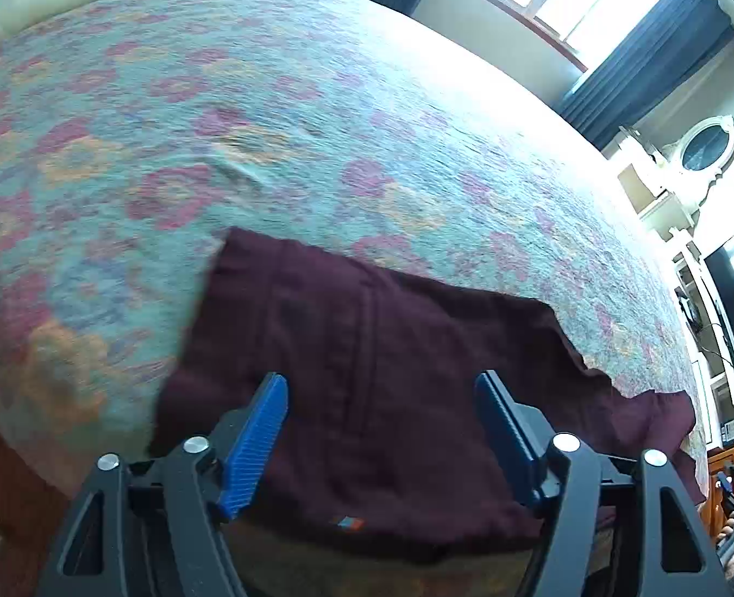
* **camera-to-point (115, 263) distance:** 17cm
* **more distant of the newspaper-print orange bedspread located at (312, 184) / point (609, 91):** Can't see any newspaper-print orange bedspread
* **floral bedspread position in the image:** (268, 117)
